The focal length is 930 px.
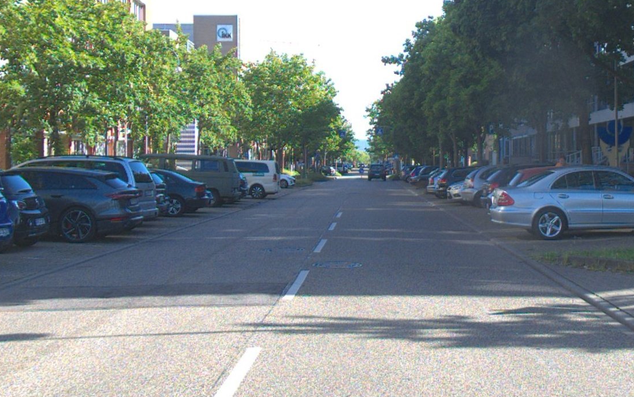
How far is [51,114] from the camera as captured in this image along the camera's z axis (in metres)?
38.6

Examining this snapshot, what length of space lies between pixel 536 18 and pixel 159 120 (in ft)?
102

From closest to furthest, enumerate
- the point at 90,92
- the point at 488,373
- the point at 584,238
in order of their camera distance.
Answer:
1. the point at 488,373
2. the point at 584,238
3. the point at 90,92

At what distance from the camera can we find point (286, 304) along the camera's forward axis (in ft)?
34.6

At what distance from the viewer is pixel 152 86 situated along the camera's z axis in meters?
48.8

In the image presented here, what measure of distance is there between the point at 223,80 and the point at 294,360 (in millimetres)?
64814

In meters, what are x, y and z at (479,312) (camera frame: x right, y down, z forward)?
(1.73, 1.16, 9.82)

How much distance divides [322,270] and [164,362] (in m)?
6.65

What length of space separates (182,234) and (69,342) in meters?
14.1

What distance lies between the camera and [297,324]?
9136 mm

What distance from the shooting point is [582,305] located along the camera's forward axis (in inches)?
416

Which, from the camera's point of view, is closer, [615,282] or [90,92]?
[615,282]

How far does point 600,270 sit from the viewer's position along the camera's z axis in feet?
43.3

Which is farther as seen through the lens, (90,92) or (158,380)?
(90,92)

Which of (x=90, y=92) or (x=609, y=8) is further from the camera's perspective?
(x=90, y=92)

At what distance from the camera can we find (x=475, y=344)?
8.14 m

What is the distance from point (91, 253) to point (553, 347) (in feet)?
38.3

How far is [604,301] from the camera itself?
1054 centimetres

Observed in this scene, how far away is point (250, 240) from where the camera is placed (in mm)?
19939

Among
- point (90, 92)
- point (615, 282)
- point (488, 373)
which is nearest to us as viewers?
point (488, 373)

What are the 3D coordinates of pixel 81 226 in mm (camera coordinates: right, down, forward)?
(-4832, 550, 19677)

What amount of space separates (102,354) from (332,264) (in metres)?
7.11

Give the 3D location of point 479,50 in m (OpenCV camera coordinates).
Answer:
(4.91, -4.26, 27.59)
